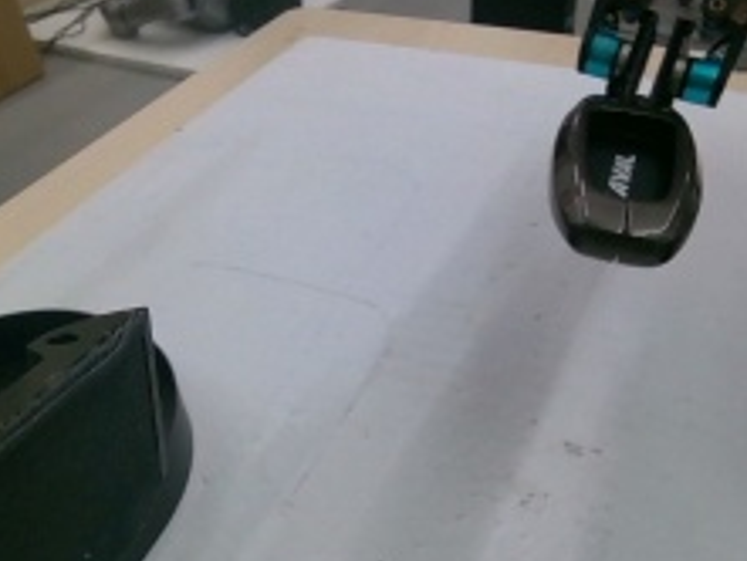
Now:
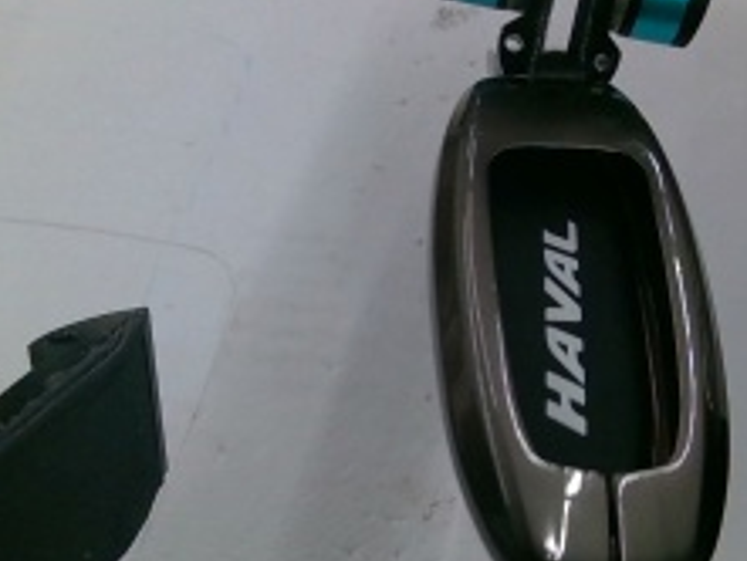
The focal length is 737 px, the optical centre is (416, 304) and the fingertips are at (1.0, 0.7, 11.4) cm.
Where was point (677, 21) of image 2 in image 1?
[709, 90]
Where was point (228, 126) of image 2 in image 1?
[396, 225]
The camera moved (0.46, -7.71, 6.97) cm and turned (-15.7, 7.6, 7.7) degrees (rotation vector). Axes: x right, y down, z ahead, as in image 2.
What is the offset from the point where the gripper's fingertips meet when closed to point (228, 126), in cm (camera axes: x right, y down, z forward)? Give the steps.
In image 1: (396, 225)
Lens distortion: small
Without the rotation = (396, 225) rotated by (15.7, -7.6, -7.7) degrees = (266, 17)
Disparity in y = 17 − 126 = -109 px
Pixels from centre = 17 − 304 = -287 px
Depth = (focal length × move down − pixels from centre × move ahead) ÷ disparity = (737 × (-7.71) − (-287) × 6.97) ÷ (-109) = (-5682.27 − (-2000.39)) ÷ (-109) = -3681.88 ÷ (-109) = 33.8 cm
Right of the camera = (x − centre x) × depth ÷ focal length = (228 − 416) × 33.8 ÷ 737 = -8.6 cm
Down from the camera = (y − centre y) × depth ÷ focal length = (126 − 304) × 33.8 ÷ 737 = -8.2 cm
Offset = (right, down, depth) − fingertips = (-8.6, -8.2, 33.8) − (1.0, 0.7, 11.4) = (-9.6, -8.9, 22.4) cm
Is that point where the fingertips would close? no
